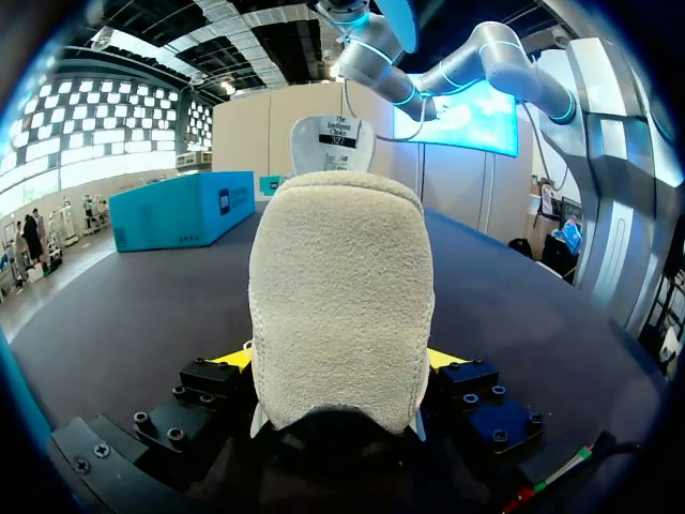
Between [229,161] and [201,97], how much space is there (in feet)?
14.217

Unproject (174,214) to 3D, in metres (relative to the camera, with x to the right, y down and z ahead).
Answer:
(-0.318, -0.092, 0.344)

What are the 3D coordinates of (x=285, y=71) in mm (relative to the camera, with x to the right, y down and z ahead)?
(-1310, -4556, 3841)

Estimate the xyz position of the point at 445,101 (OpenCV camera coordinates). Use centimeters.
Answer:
(84.1, -128.4, 131.9)

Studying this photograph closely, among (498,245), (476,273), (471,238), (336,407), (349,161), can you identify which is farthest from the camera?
(471,238)

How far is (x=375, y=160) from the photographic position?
202.6cm

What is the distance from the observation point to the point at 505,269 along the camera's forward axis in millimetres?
304

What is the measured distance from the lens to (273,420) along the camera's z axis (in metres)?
0.066

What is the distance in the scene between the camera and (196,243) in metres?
0.373

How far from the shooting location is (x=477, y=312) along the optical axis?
201mm

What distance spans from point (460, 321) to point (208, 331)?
0.763 ft

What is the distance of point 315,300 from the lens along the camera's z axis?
0.067 metres

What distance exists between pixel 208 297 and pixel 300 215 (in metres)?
0.213

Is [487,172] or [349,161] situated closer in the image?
[349,161]

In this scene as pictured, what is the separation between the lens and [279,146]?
2.077 meters

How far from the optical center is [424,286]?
2.68 inches

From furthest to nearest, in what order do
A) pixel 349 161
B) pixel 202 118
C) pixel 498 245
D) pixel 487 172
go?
pixel 202 118 > pixel 487 172 > pixel 498 245 > pixel 349 161

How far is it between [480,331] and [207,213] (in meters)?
0.454

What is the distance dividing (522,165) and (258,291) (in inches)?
119.37

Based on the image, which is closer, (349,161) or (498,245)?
(349,161)

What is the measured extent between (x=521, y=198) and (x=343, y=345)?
303.6cm

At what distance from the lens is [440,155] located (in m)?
1.933
